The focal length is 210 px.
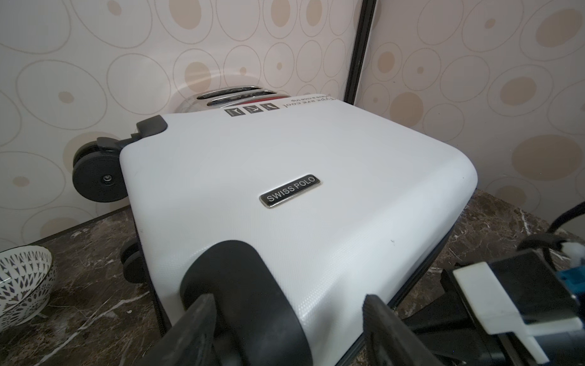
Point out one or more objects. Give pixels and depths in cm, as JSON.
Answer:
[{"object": "white hard-shell plastic suitcase", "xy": [284, 152], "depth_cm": 21.2}]

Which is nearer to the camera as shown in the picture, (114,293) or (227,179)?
(227,179)

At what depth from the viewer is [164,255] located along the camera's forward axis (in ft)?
0.380

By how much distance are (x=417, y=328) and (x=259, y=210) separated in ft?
0.601

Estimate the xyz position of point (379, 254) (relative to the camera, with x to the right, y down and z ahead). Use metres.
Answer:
(0.057, 0.044, 0.142)

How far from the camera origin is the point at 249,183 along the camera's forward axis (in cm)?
16.9

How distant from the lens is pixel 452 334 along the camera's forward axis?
18.2 cm

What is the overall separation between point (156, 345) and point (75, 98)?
472 mm

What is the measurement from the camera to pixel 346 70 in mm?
760

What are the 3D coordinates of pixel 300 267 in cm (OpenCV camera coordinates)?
(0.4, 4.5, 11.9)

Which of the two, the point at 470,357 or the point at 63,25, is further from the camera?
the point at 63,25

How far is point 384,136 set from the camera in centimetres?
26.7

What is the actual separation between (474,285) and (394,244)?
51 millimetres

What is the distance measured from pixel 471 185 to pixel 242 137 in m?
0.256

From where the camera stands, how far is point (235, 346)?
0.091 meters

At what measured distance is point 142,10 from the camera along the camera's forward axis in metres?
0.358

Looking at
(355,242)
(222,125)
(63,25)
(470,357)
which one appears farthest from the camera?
(63,25)

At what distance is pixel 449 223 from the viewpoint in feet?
0.699
